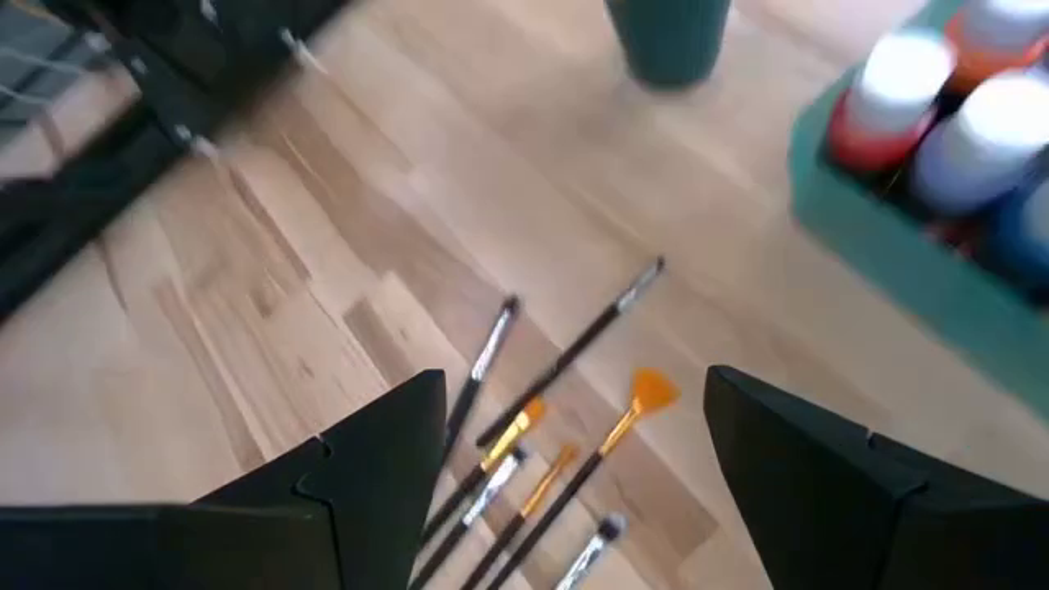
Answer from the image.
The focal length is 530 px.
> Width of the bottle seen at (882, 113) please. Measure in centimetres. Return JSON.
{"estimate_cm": 3.2}
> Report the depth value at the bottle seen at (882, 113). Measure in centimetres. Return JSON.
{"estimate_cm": 18.6}
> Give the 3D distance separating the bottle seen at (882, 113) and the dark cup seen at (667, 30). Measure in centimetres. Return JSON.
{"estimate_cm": 12.4}
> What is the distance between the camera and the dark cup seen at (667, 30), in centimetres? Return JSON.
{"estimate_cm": 27.0}
